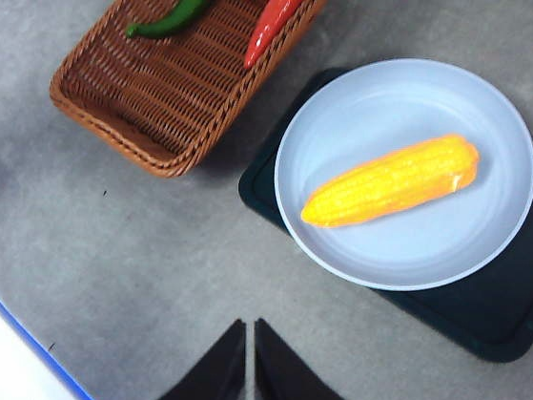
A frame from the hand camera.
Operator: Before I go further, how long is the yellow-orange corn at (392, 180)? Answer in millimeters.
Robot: My estimate is 137 millimeters.
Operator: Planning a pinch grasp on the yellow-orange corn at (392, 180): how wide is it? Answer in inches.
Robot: Maybe 1.8 inches.
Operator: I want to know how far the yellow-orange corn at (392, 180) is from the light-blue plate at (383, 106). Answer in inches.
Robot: 3.9 inches or so.
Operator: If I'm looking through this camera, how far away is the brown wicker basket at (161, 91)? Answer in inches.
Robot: I'd say 17.9 inches.
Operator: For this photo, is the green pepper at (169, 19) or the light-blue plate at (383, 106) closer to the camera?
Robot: That would be the light-blue plate.
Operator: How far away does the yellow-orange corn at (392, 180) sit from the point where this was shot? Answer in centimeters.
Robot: The yellow-orange corn at (392, 180) sits about 32.6 centimeters away.
